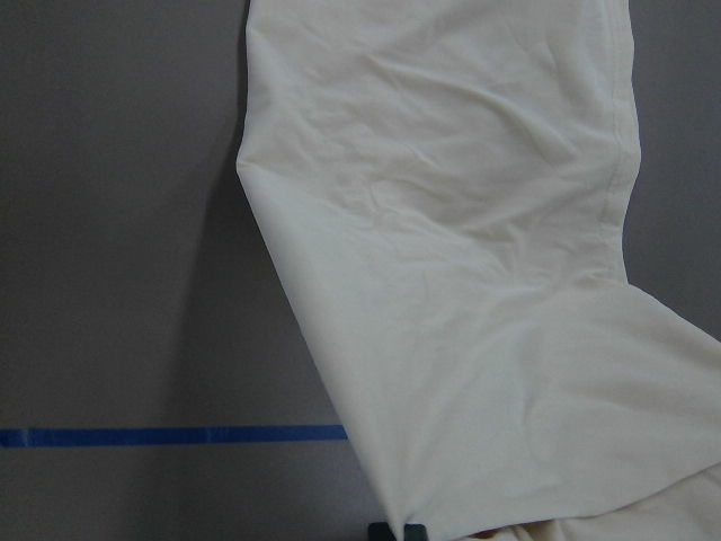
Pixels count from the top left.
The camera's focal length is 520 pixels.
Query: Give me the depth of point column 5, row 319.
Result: 11.3 inches.
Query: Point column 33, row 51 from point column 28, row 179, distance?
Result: 2.7 inches.
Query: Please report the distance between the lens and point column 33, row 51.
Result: 11.1 inches.
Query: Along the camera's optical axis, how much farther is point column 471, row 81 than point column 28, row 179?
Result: 3.0 inches.
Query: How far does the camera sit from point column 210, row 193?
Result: 12.4 inches.
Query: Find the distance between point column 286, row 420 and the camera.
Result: 13.1 inches.
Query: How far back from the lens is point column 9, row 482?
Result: 11.3 inches.
